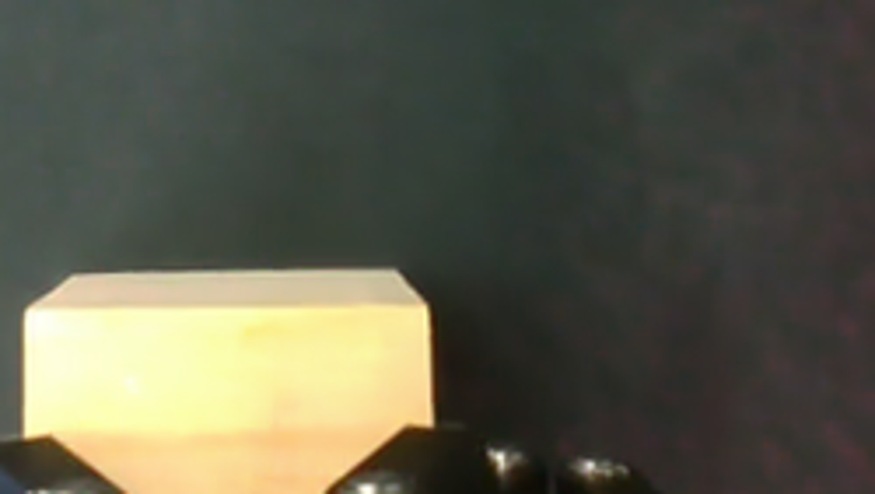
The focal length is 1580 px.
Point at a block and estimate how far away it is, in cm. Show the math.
Position in the image: (225, 380)
Edges: (25, 398), (431, 387)
Size in the image = sqrt((431 - 25)^2 + (398 - 387)^2) = 406 px
Physical size: about 5.3 cm
Distance = focal length * physical size / size in the image = 1580 * 5.3 / 406 = 20.6 cm
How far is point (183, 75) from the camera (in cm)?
29.7
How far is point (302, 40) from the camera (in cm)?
29.7
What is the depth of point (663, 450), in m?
0.289
